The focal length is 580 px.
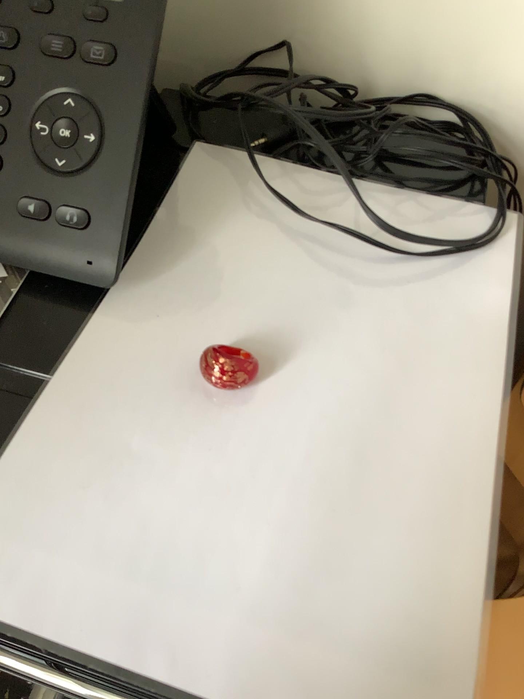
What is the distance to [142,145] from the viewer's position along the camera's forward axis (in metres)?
0.39

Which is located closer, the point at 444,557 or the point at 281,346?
the point at 444,557

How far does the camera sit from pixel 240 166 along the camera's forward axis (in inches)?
15.0

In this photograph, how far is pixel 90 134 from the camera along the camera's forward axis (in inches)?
11.7

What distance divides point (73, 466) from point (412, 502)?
15cm

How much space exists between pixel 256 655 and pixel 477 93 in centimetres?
37

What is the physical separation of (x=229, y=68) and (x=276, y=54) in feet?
0.14

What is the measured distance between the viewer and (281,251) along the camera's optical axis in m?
0.34

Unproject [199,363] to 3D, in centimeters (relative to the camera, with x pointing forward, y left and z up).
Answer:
(29, 3, -1)

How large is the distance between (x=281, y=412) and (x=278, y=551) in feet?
0.21

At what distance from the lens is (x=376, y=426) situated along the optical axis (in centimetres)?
27

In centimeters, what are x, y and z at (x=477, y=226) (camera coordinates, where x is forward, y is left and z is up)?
(35, -13, 7)

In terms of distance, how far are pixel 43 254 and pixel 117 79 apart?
0.10 m

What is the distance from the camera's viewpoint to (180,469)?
0.84 ft

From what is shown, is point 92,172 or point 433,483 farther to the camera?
point 92,172

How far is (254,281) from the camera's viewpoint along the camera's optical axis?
32 cm

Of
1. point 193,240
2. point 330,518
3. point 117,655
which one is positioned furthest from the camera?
point 193,240

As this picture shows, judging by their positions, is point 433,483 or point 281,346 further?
point 281,346

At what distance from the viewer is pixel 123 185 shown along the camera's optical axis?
0.30m

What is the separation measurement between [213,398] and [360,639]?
0.39 ft

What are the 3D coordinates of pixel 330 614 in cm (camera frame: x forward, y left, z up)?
(22, -3, -10)

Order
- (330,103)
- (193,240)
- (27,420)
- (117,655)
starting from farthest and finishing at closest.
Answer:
(330,103)
(193,240)
(27,420)
(117,655)

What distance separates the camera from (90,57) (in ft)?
0.94
